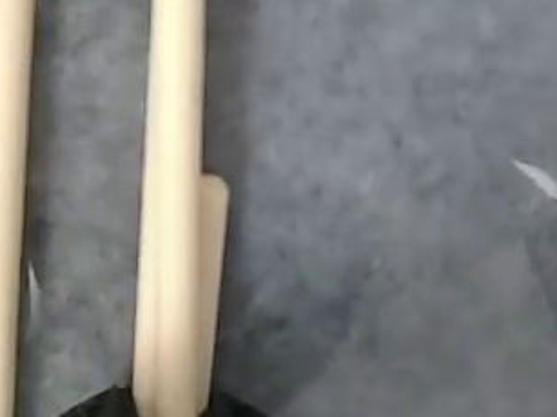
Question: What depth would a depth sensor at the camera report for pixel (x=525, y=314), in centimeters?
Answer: Roughly 11.9 cm

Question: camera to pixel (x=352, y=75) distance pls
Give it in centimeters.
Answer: Roughly 10.7 cm

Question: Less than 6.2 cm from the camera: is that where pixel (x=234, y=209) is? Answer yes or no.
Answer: No

